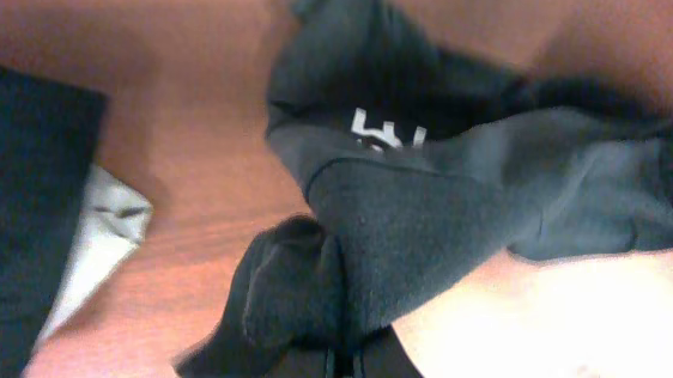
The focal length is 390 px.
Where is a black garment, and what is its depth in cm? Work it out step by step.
Pixel: (31, 116)
Edge pixels: (34, 78), (34, 340)
Apparent size = 340 - 78 = 262 px
Physical size ≈ 20.7 cm
Distance from the camera = focal length × physical size / apparent size = 390 × 20.7 / 262 = 30.8 cm
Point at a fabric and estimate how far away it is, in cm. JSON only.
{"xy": [116, 211], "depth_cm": 34.8}
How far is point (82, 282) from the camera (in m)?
0.326
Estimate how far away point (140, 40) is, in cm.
40.1
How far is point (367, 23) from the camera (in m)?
0.430
